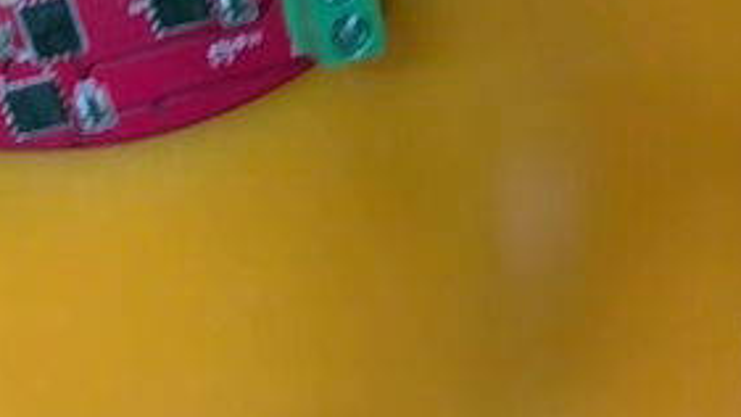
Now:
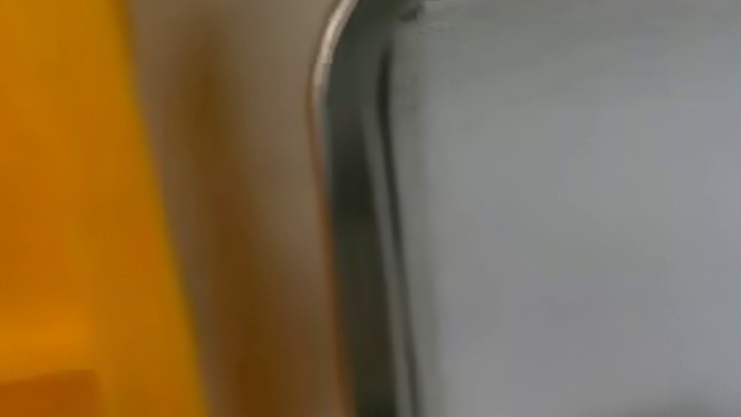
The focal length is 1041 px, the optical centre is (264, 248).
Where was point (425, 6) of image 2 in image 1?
out of view
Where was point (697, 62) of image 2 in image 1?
out of view
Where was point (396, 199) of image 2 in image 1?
out of view
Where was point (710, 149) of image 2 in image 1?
out of view
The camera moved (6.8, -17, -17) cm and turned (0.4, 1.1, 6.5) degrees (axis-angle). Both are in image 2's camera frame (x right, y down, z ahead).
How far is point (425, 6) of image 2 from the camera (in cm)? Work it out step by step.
In image 1: out of view, so can't triangulate
Depth ≈ 22.1 cm
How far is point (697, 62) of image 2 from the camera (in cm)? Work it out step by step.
In image 1: out of view, so can't triangulate
Depth ≈ 23.0 cm
